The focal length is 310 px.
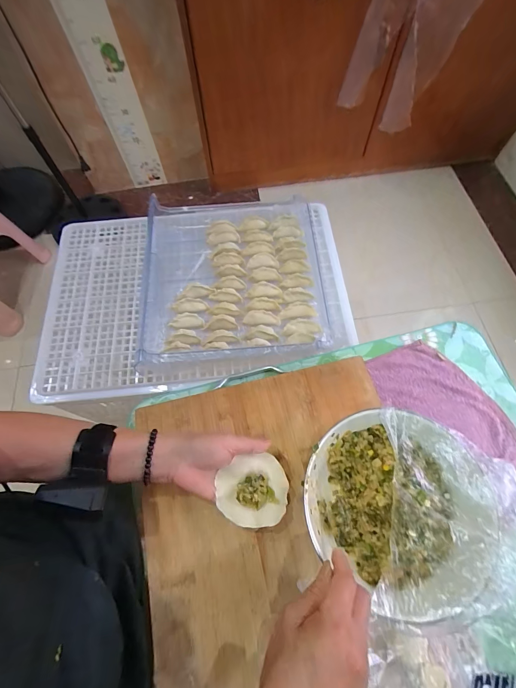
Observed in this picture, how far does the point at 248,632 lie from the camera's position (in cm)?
36.2

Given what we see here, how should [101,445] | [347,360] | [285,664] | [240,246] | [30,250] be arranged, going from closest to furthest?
[285,664], [101,445], [347,360], [240,246], [30,250]

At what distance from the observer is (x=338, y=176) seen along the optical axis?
54.34 inches

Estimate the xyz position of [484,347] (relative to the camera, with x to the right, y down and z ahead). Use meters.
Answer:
(0.377, 0.006, 0.521)

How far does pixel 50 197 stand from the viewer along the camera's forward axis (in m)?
1.215

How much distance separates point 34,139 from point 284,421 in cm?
105.6

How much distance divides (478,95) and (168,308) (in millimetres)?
1350

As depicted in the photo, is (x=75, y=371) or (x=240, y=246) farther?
(x=240, y=246)

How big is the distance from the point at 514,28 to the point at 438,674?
5.077 feet

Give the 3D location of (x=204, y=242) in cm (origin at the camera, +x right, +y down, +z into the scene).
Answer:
(-12.5, -23.7, 73.0)

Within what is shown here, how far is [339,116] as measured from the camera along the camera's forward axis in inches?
45.03

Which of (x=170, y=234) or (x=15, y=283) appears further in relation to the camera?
(x=15, y=283)

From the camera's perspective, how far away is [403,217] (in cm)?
134.3

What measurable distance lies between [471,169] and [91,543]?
1823 mm

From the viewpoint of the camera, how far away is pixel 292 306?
0.643 metres

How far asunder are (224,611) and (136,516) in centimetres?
15.9

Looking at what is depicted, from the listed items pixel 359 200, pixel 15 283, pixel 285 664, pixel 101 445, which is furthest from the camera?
pixel 359 200

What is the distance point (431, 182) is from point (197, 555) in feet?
5.047

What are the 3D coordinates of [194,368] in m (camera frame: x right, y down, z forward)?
(-0.123, 0.047, 0.611)

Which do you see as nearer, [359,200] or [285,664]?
[285,664]

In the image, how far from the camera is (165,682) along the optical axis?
1.111ft

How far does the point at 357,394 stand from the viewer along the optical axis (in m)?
0.472

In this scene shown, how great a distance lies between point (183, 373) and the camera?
0.612 m
